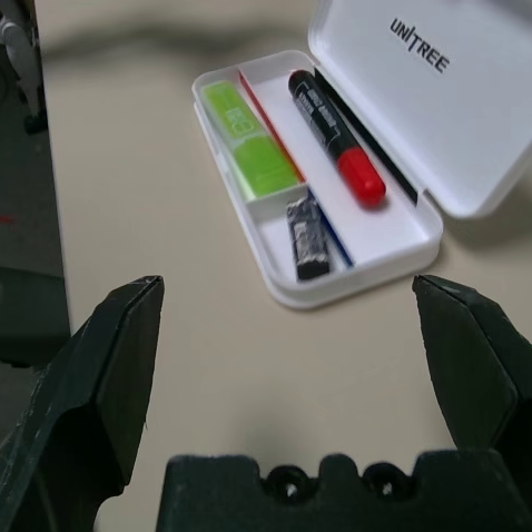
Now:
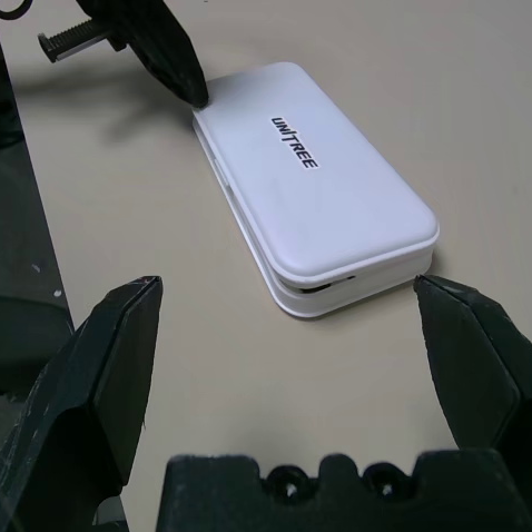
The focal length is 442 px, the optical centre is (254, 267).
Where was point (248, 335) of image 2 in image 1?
[241, 329]
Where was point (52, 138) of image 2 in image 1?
[72, 116]
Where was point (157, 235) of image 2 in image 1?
[161, 218]
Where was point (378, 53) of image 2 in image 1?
hidden
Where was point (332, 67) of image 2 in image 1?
hidden
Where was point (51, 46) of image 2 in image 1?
moved
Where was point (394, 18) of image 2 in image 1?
out of view
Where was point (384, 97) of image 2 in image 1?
hidden
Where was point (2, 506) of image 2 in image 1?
on the gripper
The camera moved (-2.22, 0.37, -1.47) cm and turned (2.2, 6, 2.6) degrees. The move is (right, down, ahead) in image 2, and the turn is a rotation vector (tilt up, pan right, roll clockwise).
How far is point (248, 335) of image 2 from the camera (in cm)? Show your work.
In image 1: (241, 329)
Lens distortion: small
Corrected for the turn = (241, 329) rotated by (-2.2, -6, -2.6) degrees = (197, 349)
Shift in x = 197 - 248 = -51 px
Pixels from centre = 197 - 254 = -57 px
Depth = (focal length * move right - pixels from centre * move ahead) / shift = (442 * (-2.22) - (-57) * (-1.47)) / (-51) = (-981.24 - 83.79) / (-51) = -1065.03 / (-51) = 20.9 cm
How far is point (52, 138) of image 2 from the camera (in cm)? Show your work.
In image 1: (72, 116)
Lens distortion: small
Corrected for the turn = (72, 116) rotated by (-2.2, -6, -2.6) degrees = (11, 137)
Shift in x = 11 - 52 = -41 px
Pixels from centre = 11 - 254 = -243 px
Depth = (focal length * move right - pixels from centre * move ahead) / shift = (442 * (-2.22) - (-243) * (-1.47)) / (-41) = (-981.24 - 357.21) / (-41) = -1338.45 / (-41) = 32.6 cm
